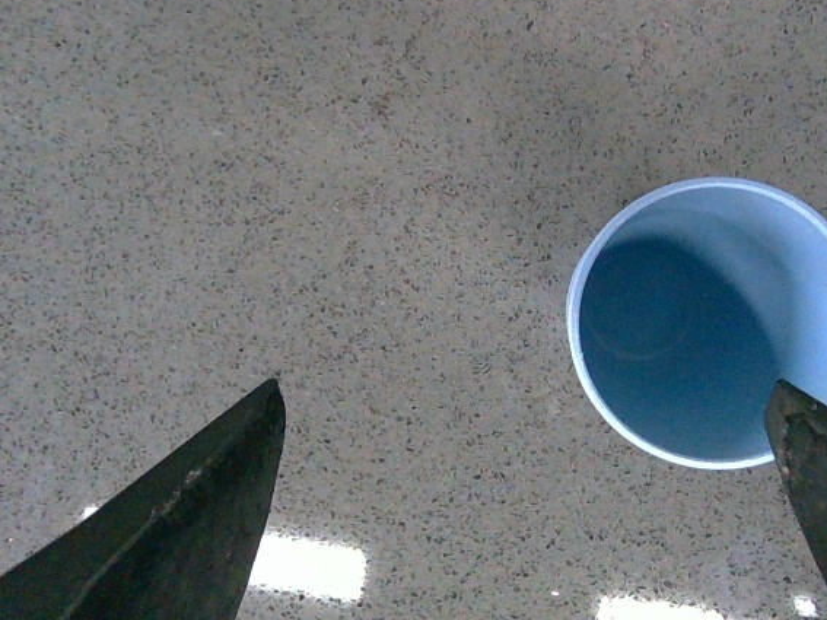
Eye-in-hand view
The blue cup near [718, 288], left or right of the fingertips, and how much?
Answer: 97 mm right
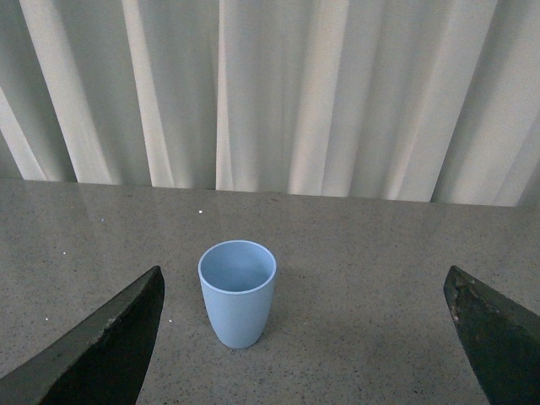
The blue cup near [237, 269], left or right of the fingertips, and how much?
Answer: 46 mm left
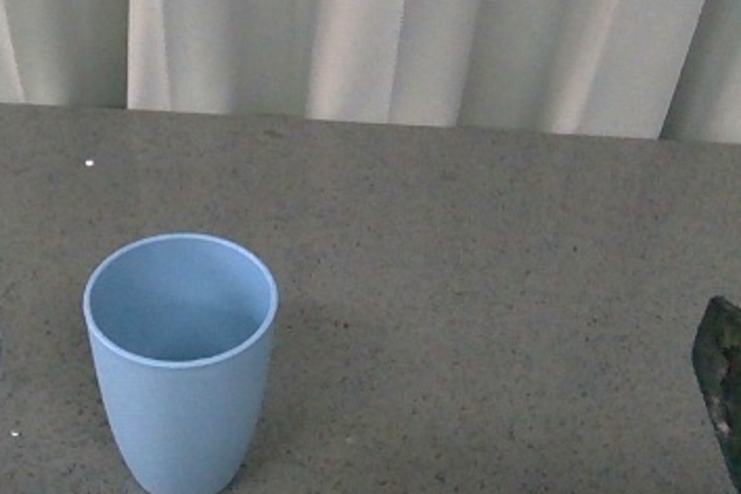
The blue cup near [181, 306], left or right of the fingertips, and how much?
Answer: 46 mm left
